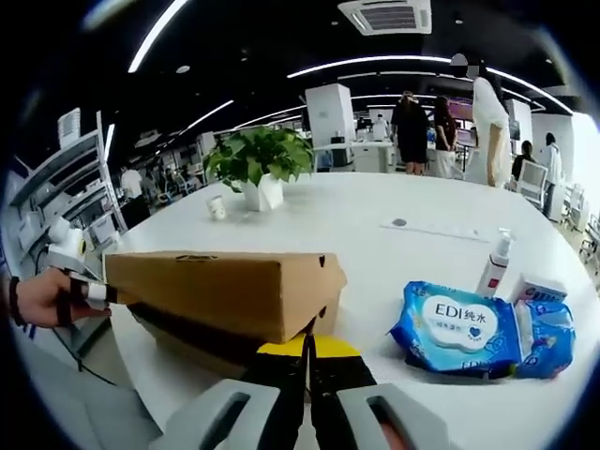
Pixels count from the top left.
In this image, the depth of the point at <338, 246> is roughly 42 cm.
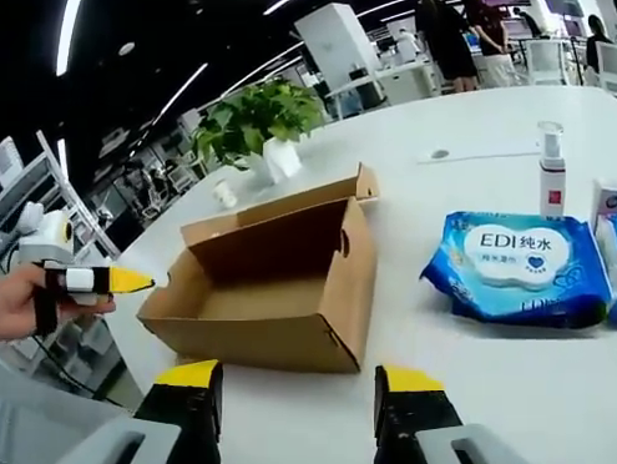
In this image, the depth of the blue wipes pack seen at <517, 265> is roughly 17 cm.
